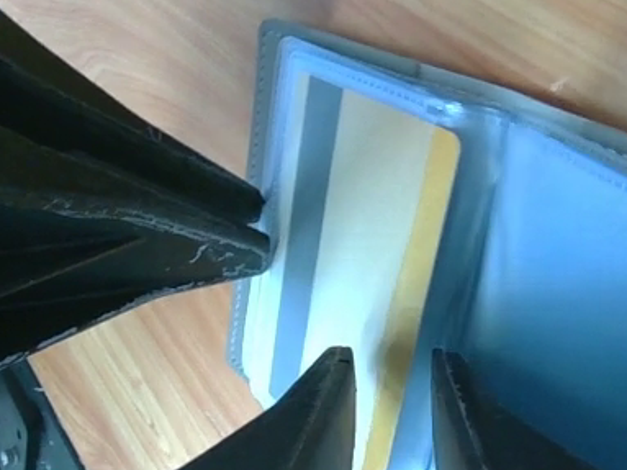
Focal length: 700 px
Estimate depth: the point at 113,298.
Around 17.3 centimeters.
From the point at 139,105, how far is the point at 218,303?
Around 7.9 centimeters.
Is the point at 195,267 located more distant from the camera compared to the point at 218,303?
No.
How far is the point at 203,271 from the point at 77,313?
Around 3.0 centimeters.
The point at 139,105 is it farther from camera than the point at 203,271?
Yes.
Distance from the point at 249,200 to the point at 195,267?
Around 2.2 centimeters.
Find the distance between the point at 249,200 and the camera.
Around 18.0 centimeters.
